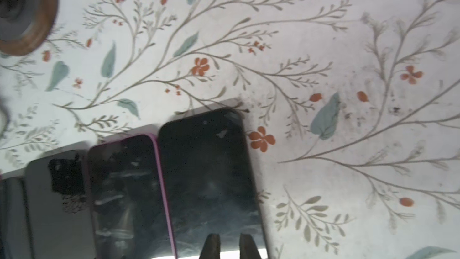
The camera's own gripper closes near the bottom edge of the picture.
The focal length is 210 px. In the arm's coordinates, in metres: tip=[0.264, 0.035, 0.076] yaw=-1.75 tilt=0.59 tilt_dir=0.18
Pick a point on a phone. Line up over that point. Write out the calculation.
Phone: at (208, 175)
Where the gripper would land: (246, 208)
Error right in the image ≈ -0.028 m
Error up in the image ≈ 0.020 m
Image right, in the arm's axes = (cos(yaw), sin(yaw)) = (cos(-1.75), sin(-1.75)) = (-0.178, -0.984)
Image up, in the arm's axes = (-sin(yaw), cos(yaw)) = (0.984, -0.178)
Move = error right × image right + error up × image up = -0.028 × (-0.178, -0.984) + 0.020 × (0.984, -0.178) = (0.025, 0.024) m
Goal = tip + move = (0.264, 0.035) + (0.025, 0.024) = (0.289, 0.059) m
Distance to move = √(0.025² + 0.024²) = 0.035 m
Lined up to begin with (within 0.02 m)? 0.035 ≥ 0.02, so no
